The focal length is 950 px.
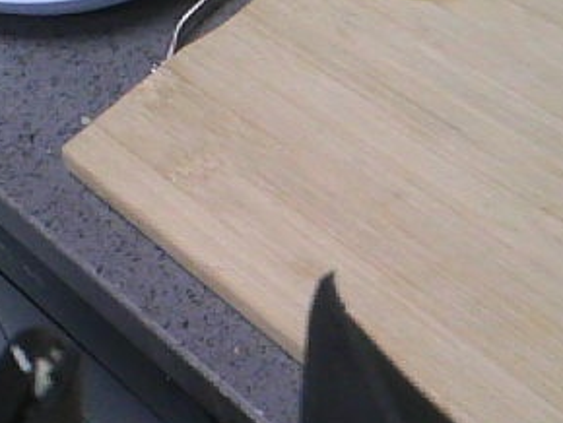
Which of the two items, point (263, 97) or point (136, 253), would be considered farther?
point (263, 97)

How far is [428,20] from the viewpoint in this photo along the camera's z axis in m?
0.449

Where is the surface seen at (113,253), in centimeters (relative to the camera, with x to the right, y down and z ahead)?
(-7.0, 1.8, 39.8)

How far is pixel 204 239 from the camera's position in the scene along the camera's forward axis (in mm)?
385

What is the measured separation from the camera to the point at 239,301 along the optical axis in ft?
1.235

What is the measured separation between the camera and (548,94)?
426 millimetres

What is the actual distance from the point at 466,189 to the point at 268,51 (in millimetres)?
110

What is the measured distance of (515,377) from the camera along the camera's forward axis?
35.6 centimetres

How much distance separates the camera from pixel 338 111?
42.0 cm

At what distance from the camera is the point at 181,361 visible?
14.99 inches

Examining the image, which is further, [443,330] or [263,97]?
[263,97]

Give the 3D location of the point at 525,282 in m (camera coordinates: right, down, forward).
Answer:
(0.090, 0.026, 0.376)

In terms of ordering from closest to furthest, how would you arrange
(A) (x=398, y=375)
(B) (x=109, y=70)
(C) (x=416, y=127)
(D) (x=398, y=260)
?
(A) (x=398, y=375)
(D) (x=398, y=260)
(C) (x=416, y=127)
(B) (x=109, y=70)

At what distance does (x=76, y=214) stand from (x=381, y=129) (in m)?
0.136

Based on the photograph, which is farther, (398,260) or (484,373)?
(398,260)

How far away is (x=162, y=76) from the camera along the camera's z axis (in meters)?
0.431

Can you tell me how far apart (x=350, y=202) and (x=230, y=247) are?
2.08 inches

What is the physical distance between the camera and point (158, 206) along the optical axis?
39.4cm

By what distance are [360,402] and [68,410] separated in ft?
0.109

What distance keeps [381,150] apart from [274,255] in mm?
68

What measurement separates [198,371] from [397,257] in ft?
0.290

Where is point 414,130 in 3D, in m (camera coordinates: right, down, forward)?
(0.056, -0.035, 0.415)

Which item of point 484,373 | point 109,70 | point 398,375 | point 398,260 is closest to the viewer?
point 398,375
